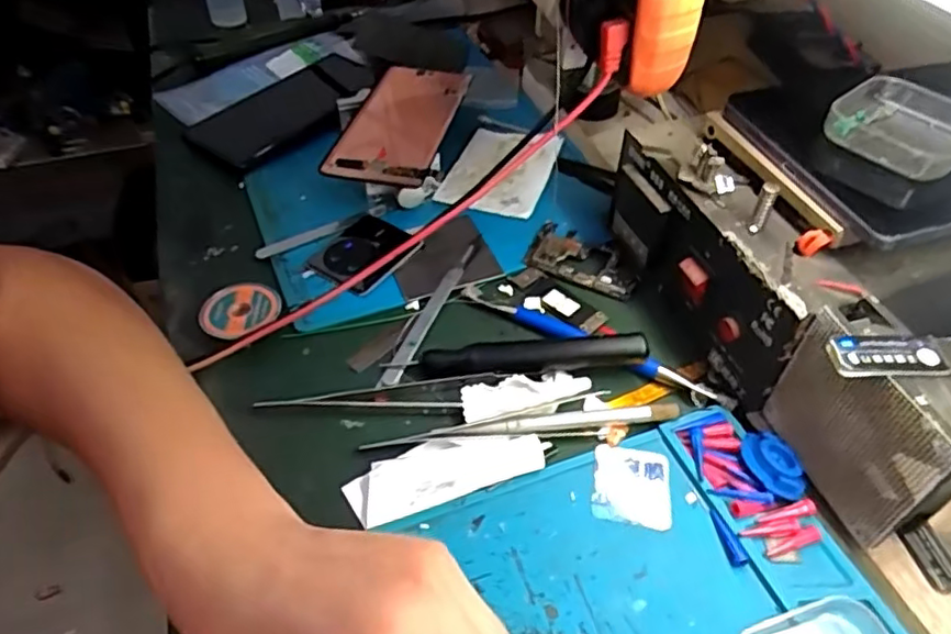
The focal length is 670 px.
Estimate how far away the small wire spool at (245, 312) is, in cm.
40.1
